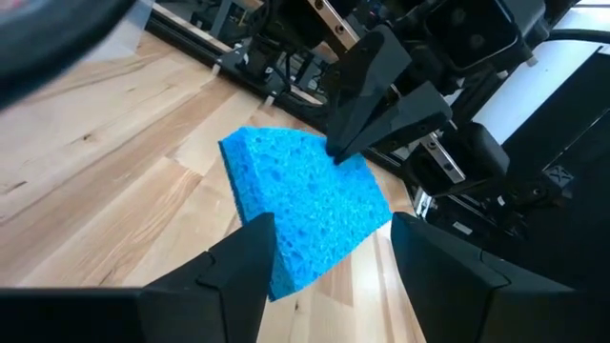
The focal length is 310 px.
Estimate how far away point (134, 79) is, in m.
0.382
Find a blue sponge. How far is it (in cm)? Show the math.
Position in the image: (322, 198)
Edge pixels: (283, 129), (333, 265)
Span in the image = √((333 − 283)² + (265 − 129)²) = 145 px
Actual span ≈ 6.3 cm
Distance from the camera = focal length × actual span ÷ span in the image = 310 × 6.3 ÷ 145 = 13.5 cm
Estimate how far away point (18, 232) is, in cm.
18.1
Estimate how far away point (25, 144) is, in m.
0.229
